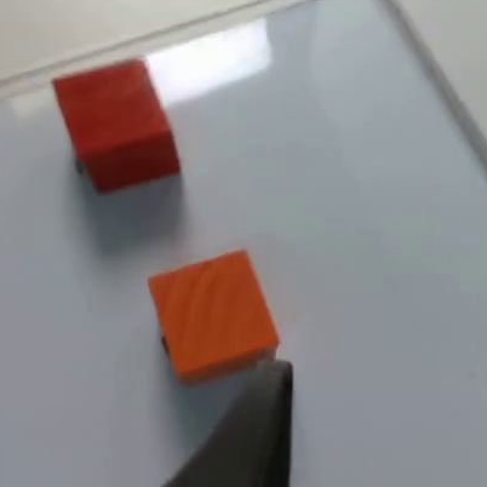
Query: How wide should I open the fingers to get around the red cube at (118, 124)?
A) 0.048 metres B) 0.138 metres C) 0.097 metres D) 0.068 metres
Result: A
Query: i need the depth for the red cube at (118, 124)
A) 0.379 metres B) 0.859 metres C) 0.570 metres
Result: A
Query: What is the depth value of the orange cube at (213, 310)?
A) 0.038 metres B) 0.166 metres C) 0.345 metres D) 0.080 metres
Result: C
